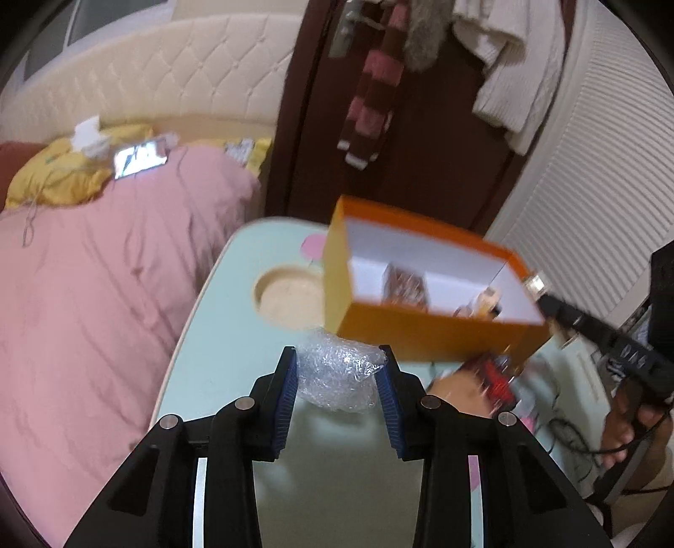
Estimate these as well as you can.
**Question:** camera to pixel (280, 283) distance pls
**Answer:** Roughly 0.238 m

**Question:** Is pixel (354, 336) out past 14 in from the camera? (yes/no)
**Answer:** No

